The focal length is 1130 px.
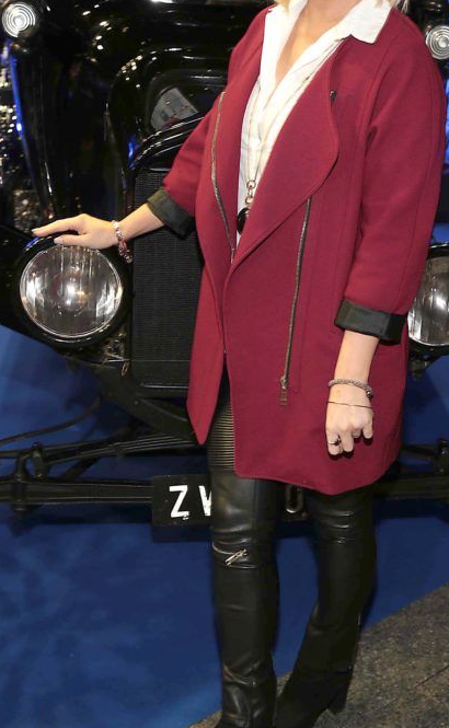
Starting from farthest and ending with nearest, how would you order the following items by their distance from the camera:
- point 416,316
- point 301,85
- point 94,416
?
point 94,416, point 416,316, point 301,85

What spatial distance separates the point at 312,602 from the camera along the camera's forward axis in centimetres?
279

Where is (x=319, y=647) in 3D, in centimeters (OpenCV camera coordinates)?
(18, 54, 217)

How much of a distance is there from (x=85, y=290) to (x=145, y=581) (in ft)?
2.93

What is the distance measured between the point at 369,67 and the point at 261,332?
17.8 inches

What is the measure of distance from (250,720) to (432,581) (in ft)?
3.40

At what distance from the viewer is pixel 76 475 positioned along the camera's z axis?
2763 millimetres

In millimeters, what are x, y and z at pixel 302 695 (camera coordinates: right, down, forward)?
(153, 646, 2233)

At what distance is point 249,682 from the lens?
198cm

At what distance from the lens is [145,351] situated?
2.54m

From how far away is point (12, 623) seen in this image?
2677 mm

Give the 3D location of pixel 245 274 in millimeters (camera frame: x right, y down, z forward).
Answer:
(34, -143, 1791)

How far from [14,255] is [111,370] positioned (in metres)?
0.33

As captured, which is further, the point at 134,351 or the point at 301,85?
the point at 134,351

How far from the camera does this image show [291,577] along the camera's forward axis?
2.90 m

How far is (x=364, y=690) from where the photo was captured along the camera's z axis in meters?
2.46

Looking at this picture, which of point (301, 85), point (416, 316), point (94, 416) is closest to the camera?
point (301, 85)

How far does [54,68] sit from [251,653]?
175 centimetres

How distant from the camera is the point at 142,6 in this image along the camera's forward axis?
9.81 ft

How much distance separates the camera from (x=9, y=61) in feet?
10.9

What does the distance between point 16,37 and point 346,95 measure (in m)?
1.48

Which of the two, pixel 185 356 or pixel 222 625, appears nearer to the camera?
pixel 222 625

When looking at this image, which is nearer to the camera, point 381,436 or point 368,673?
point 381,436
